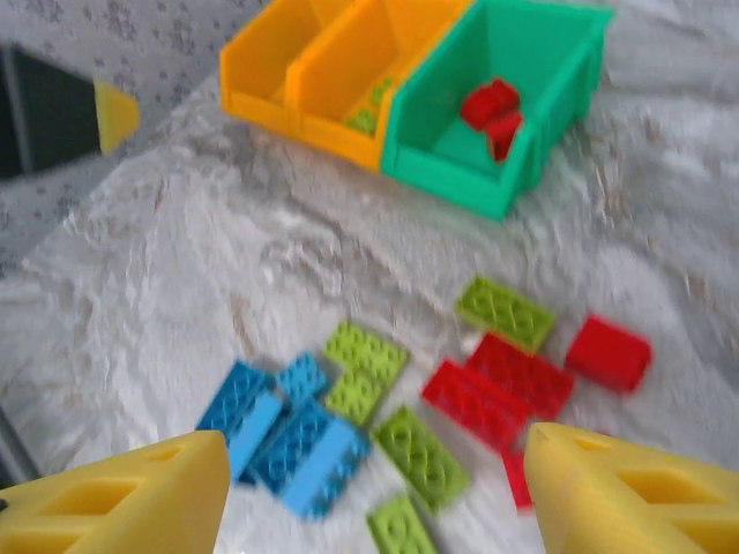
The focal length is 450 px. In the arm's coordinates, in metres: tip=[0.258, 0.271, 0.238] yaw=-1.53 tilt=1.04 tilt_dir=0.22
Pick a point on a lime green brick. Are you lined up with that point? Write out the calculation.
Lime green brick: pixel (489, 306)
Spot straight below the gripper: (484, 522)
Gap right in the picture ≈ 0.025 m
Gap up in the picture ≈ 0.133 m
Picture right, in the arm's axes = (cos(yaw), sin(yaw)) = (cos(-1.53), sin(-1.53)) = (0.041, -0.999)
Picture up, in the arm's axes = (-sin(yaw), cos(yaw)) = (0.999, 0.041)
Move = gap right × picture right + gap up × picture up = 0.025 × (0.041, -0.999) + 0.133 × (0.999, 0.041) = (0.134, -0.020) m
Target = tip + move = (0.258, 0.271) + (0.134, -0.020) = (0.392, 0.251) m
Distance to move = √(0.134² + (-0.020)²) = 0.135 m
Lined up (within 0.02 m)? 0.135 ≥ 0.02, so no
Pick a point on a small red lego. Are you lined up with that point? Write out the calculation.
Small red lego: pixel (493, 98)
Spot straight below the gripper: (484, 522)
Gap right in the picture ≈ 0.063 m
Gap up in the picture ≈ 0.338 m
Picture right, in the arm's axes = (cos(yaw), sin(yaw)) = (cos(-1.53), sin(-1.53)) = (0.041, -0.999)
Picture up, in the arm's axes = (-sin(yaw), cos(yaw)) = (0.999, 0.041)
Move = gap right × picture right + gap up × picture up = 0.063 × (0.041, -0.999) + 0.338 × (0.999, 0.041) = (0.340, -0.049) m
Target = tip + move = (0.258, 0.271) + (0.340, -0.049) = (0.598, 0.222) m
Distance to move = √(0.340² + (-0.049)²) = 0.344 m
Lined up (within 0.02 m)? 0.344 ≥ 0.02, so no
